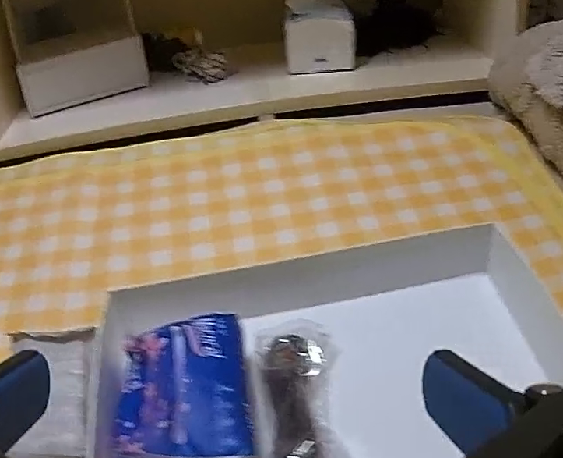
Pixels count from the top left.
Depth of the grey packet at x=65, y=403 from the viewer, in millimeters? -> The grey packet at x=65, y=403 sits about 387 mm away.
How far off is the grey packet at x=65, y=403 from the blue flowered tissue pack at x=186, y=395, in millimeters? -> Straight line: 113 mm.
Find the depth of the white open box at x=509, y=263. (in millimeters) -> I'd say 436 mm.
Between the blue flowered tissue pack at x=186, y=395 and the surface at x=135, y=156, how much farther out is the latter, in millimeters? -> About 319 mm.
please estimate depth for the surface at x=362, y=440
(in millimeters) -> 366 mm from the camera.
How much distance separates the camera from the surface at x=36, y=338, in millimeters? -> Depth: 443 mm.
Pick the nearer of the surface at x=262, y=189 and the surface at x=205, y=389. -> The surface at x=205, y=389 is nearer the lens.
